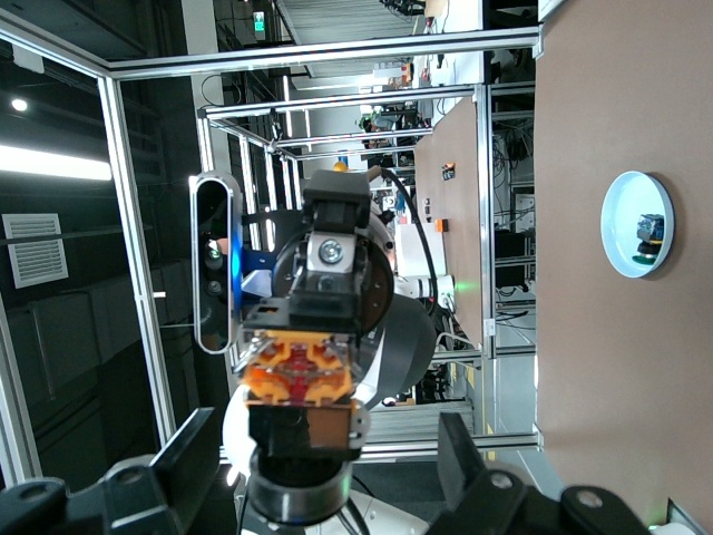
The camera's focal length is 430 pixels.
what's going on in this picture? a sideways view past black gripper fingers shows a robot arm with an orange and black part in front of a metal frame, with a white round dish holding a small dark object on a brown surface to the right.
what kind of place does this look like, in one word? lab
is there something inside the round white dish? yes, a small dark object
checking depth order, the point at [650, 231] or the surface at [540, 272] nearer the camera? The point at [650, 231].
